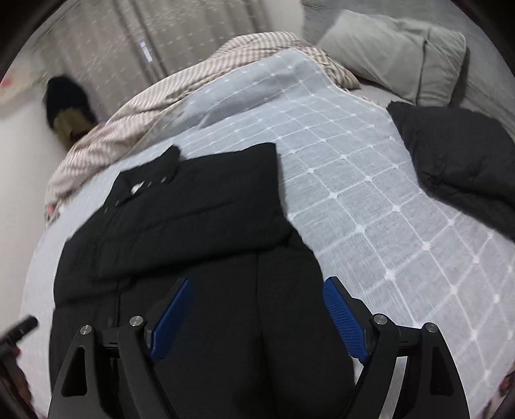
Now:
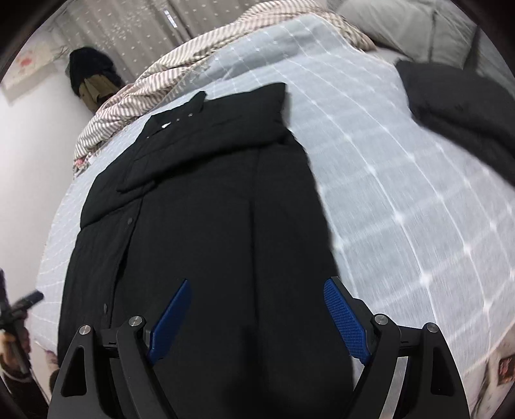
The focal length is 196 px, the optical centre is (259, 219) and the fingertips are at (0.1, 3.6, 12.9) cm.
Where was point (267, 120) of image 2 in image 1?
[265, 211]
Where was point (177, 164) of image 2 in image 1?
[156, 267]
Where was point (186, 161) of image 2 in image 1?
[167, 266]
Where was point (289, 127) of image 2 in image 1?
[288, 214]
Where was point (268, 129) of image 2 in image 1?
[267, 226]
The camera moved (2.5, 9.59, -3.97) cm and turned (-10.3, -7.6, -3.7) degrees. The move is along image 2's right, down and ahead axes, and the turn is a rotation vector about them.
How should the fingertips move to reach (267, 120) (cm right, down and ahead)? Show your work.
Match in image 1: (265, 211)
Lens distortion: too large to triangulate
Depth ~ 26.7 cm
Right of the camera ~ 1.3 cm
Down from the camera ~ -14.7 cm
From the fingertips = (right, down, depth) - fingertips = (1.3, -14.7, 26.7) - (0.1, 3.6, 12.9) = (1.2, -18.3, 13.8) cm
Between the fingers? no
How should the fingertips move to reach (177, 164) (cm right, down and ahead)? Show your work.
Match in image 1: (156, 267)
Lens distortion: too large to triangulate
Depth ~ 28.2 cm
Right of the camera ~ -12.9 cm
Down from the camera ~ -8.6 cm
From the fingertips = (right, down, depth) - fingertips = (-12.9, -8.6, 28.2) - (0.1, 3.6, 12.9) = (-13.0, -12.2, 15.3) cm
Between the fingers? no
